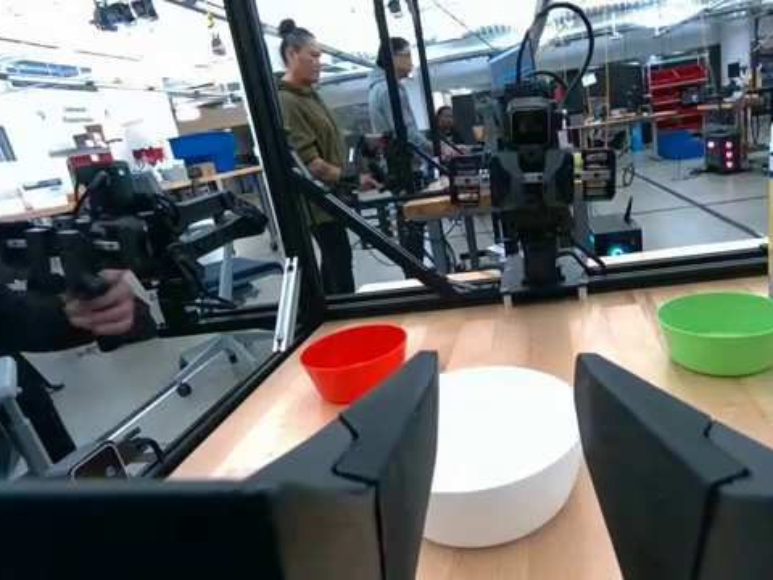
Measured along the approach axis, the fingertips are short of the green bowl at (x=725, y=352) by 12.8 inches.
Measured left/right from the fingertips, the green bowl at (x=725, y=352) sits 8.9 inches right.
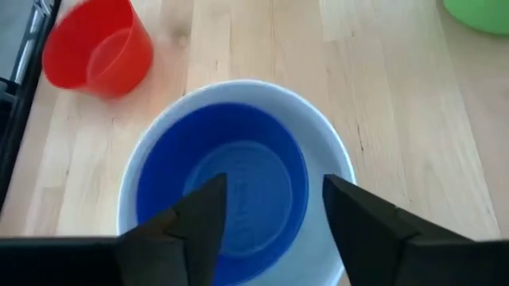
Measured along the approach axis, the fingertips are short of the blue bowl at (x=228, y=139) by 4.2 inches.
Measured left/right from the fingertips, the blue bowl at (x=228, y=139) sits 1.2 inches left.
